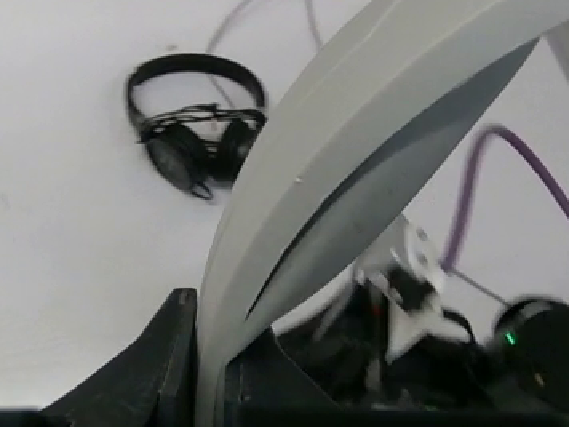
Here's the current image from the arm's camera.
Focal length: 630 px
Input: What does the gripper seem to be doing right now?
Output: It seems to be holding or handling a curved grey band right in front of the camera.
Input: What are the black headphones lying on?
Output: They're lying on a white surface.
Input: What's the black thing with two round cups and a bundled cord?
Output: It's a pair of headphones.
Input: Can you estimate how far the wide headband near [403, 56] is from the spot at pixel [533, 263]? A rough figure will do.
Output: 71cm.
